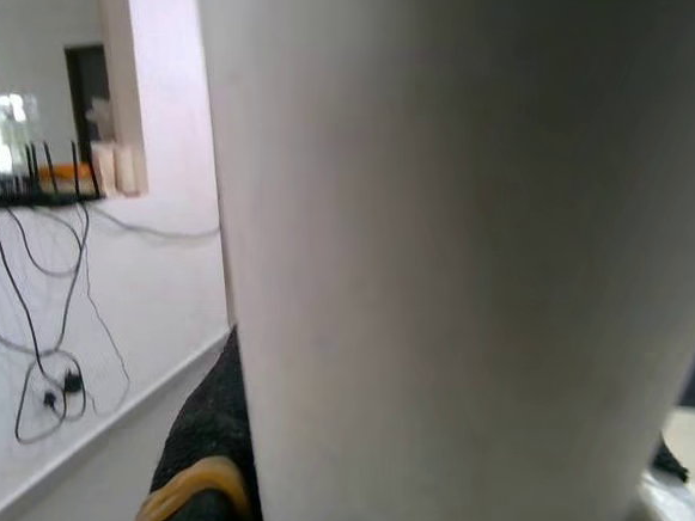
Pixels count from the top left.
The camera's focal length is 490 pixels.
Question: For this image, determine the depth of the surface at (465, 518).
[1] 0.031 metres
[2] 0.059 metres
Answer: 2

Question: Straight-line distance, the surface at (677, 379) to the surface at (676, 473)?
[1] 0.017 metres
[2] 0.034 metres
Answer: 1

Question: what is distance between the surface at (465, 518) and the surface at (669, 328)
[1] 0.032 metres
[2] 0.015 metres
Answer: 1

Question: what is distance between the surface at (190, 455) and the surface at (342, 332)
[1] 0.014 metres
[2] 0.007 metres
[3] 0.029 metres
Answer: 3

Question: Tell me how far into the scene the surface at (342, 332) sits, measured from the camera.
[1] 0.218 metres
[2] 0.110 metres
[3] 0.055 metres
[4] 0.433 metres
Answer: 3

